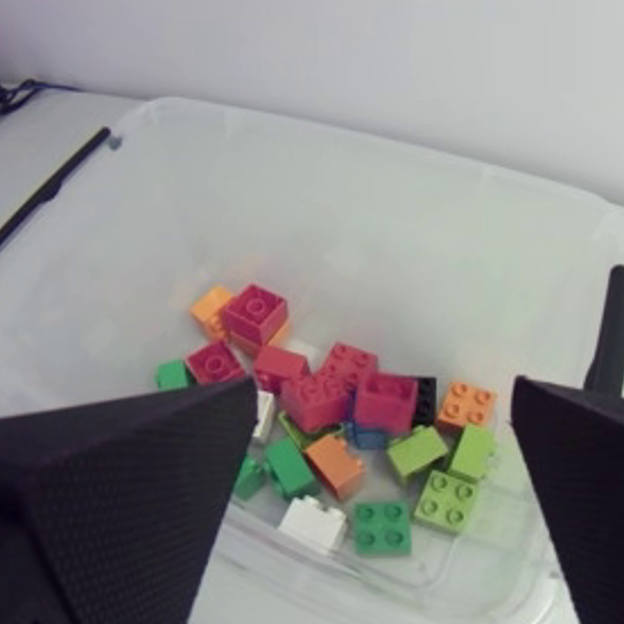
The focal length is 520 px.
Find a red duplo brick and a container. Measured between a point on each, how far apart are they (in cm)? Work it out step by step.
Red duplo brick: at (383, 408), depth ≈ 28.6 cm
Container: at (435, 256), depth ≈ 26.8 cm
Gap across the image ≈ 9.1 cm
Depth gap = 28.6 - 26.8 = 1.8 cm
Total distance = √(gap across the image² + depth gap²) = √(9.1² + 1.8²) = 9.3 cm
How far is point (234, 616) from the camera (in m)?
0.245
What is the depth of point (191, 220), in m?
0.327
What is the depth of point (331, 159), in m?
0.255
